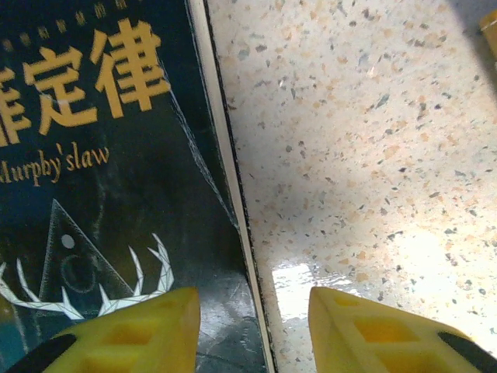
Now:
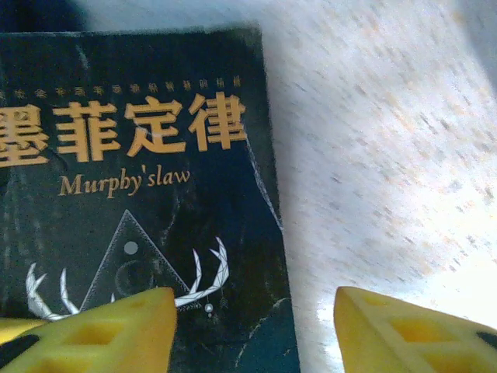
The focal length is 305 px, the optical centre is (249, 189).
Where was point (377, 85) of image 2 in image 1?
out of view
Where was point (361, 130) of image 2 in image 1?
[260, 32]
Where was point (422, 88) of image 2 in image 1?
out of view
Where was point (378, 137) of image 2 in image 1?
[283, 40]
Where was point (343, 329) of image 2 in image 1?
on the gripper
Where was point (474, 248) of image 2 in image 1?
[408, 182]
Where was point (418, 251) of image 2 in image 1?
[343, 194]
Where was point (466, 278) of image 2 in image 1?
[399, 221]
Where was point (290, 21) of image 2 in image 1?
out of view
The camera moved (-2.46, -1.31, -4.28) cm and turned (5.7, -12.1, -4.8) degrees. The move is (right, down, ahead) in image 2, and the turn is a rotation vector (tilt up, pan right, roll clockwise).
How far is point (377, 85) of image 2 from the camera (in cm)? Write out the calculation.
Match in image 1: out of view, so can't triangulate
Depth by eye ≈ 14.2 cm
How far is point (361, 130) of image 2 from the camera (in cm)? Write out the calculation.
Match in image 1: (260, 32)
Lens distortion: small
Without the rotation = (260, 32) rotated by (-5.7, 12.1, 4.8) degrees = (336, 68)
Shift in y = 68 - 130 = -62 px
Pixels from centre = 68 - 189 = -121 px
Depth = (focal length * move down - pixels from centre * move ahead) / shift = (305 * (-1.31) - (-121) * (-4.28)) / (-62) = (-399.55 - 517.88) / (-62) = -917.43 / (-62) = 14.8 cm
